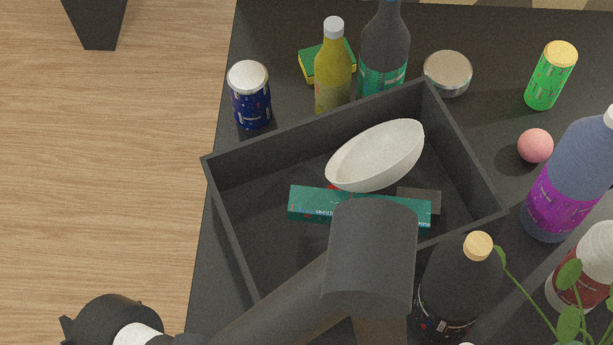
Would you say the bottle at (332, 68) sits under 2 metres away from the camera? Reply YES or NO. YES
Which is farther away in this picture, the can at (550, 74) or pixel (428, 316)? the can at (550, 74)
What distance is there between the bottle at (332, 68) and the ball at (535, 145)? Report lengths in m. 0.349 metres
I want to know how far pixel (324, 144) is from the can at (550, 74). Report lengths in m. 0.378 metres
How far is pixel (560, 46) from me, looking through this camera? Report lengths in m. 1.105 metres
Find the distance between the ball at (535, 145) and the camera. Report lengths in m. 1.117 metres
Along the viewing direction, how far away is pixel (250, 146)? Report lengths in m. 1.058 metres
Depth to pixel (324, 144), please. Report lengths in m. 1.148 metres
